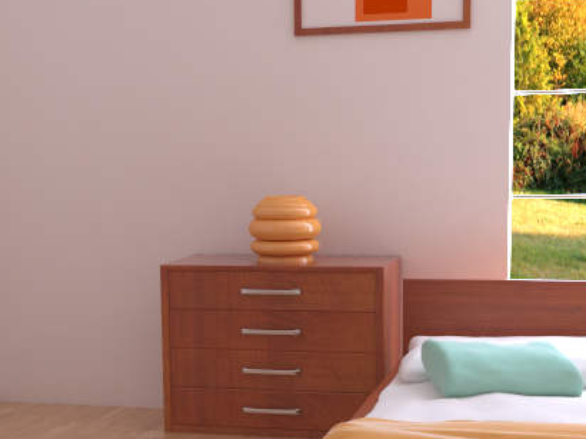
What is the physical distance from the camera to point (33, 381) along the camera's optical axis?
16.9ft

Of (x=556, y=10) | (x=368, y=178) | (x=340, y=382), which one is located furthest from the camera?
(x=556, y=10)

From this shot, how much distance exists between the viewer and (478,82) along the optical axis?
15.4ft

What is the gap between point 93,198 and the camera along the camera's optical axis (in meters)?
5.05

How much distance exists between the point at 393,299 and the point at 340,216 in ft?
1.34

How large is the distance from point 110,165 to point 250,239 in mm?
638

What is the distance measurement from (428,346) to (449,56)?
1309mm

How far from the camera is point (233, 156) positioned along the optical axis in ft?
16.1

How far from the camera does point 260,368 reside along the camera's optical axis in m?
4.52

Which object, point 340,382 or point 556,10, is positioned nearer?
point 340,382

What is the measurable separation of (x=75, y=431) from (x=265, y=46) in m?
1.61

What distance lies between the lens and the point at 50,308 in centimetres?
512

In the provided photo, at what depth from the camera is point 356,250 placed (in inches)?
190

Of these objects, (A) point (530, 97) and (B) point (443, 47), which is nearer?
(B) point (443, 47)

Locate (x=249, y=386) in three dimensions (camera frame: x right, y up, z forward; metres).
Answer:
(-0.16, -0.60, 4.54)

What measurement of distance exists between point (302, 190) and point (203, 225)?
16.3 inches

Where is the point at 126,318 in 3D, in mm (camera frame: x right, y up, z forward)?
(-669, -395, 5054)

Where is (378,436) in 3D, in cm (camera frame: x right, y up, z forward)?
(21, -53, 305)

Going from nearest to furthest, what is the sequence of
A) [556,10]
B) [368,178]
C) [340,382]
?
[340,382] → [368,178] → [556,10]

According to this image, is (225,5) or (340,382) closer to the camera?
(340,382)

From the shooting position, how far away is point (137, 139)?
5.00 metres

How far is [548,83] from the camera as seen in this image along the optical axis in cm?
666

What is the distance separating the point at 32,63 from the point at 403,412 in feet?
7.88
